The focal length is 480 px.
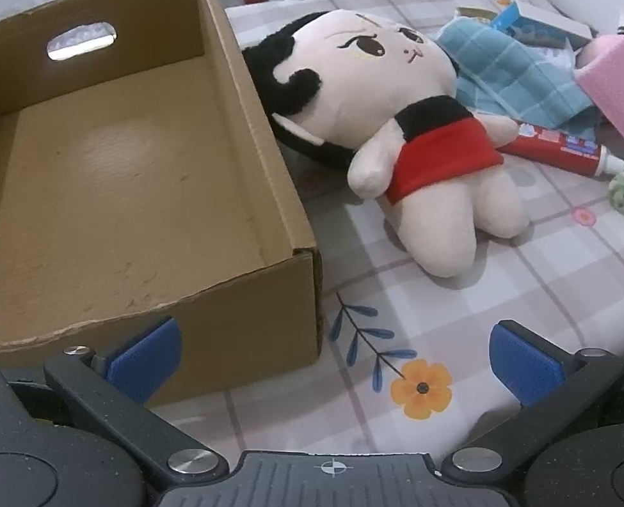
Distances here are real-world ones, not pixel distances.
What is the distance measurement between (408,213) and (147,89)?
0.317 meters

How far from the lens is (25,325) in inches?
11.92

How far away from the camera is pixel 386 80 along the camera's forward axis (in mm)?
286

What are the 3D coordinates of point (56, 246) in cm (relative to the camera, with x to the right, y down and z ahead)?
(-20.3, -0.2, 34.4)

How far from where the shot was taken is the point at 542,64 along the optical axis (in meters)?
0.363

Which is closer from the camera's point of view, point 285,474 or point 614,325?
point 285,474

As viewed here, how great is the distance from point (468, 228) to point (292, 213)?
12.9cm

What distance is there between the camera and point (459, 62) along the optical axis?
0.397 metres

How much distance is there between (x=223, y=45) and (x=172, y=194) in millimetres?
129

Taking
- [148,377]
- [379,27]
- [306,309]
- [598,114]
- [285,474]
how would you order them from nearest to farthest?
1. [285,474]
2. [148,377]
3. [306,309]
4. [379,27]
5. [598,114]

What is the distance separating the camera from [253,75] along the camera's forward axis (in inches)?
12.28

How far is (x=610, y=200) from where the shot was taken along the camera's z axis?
13.18 inches

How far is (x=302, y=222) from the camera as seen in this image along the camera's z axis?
20.8 centimetres

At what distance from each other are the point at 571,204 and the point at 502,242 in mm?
80

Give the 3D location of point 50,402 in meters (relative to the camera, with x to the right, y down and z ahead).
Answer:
(-0.053, 0.031, 0.084)

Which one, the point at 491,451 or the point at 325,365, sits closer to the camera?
the point at 491,451

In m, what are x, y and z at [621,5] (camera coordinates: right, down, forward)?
(0.400, -0.314, 0.466)

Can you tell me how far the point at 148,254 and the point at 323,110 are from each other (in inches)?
6.40

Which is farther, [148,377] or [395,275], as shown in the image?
[395,275]

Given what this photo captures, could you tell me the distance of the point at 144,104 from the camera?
1.440ft

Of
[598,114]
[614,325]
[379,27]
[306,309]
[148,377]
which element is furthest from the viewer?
[598,114]

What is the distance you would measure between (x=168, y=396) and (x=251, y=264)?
0.366ft

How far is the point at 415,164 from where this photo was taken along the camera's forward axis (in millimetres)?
281
